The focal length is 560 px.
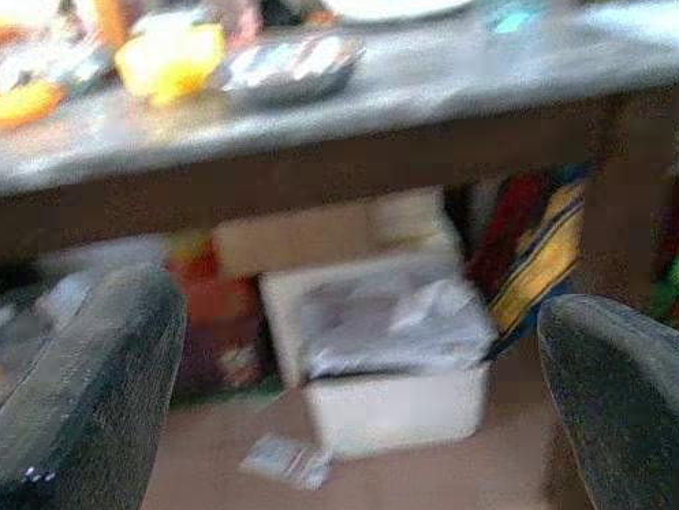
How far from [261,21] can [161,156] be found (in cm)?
57.1

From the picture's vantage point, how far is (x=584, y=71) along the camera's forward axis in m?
0.47

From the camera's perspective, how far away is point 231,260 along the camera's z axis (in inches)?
40.14

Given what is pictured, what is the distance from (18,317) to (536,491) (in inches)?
38.55

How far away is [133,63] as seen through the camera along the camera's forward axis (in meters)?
0.55

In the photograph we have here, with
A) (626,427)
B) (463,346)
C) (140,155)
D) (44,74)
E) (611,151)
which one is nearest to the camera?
(626,427)

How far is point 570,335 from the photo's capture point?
0.301 feet

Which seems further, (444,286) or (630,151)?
(444,286)

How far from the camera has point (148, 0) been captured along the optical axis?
3.136 feet

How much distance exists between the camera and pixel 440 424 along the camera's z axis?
3.206ft

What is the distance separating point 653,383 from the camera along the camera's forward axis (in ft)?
0.23

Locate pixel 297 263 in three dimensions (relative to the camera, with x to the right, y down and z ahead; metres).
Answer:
(-0.081, 0.015, 1.040)

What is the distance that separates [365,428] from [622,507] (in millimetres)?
928

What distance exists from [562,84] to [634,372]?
16.97 inches

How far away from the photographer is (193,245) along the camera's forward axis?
1052 millimetres

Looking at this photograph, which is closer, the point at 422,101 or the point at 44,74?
the point at 422,101

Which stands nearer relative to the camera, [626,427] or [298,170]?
[626,427]

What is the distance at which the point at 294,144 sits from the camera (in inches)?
18.01

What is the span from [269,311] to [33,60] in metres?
0.63

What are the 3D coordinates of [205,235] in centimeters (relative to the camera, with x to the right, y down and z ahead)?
(-25.5, -3.6, 103.9)

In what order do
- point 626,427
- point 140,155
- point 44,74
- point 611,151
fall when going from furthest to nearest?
point 44,74, point 611,151, point 140,155, point 626,427

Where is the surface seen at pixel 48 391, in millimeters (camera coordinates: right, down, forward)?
(-34, 16, 62)

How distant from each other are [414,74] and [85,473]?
0.52 meters
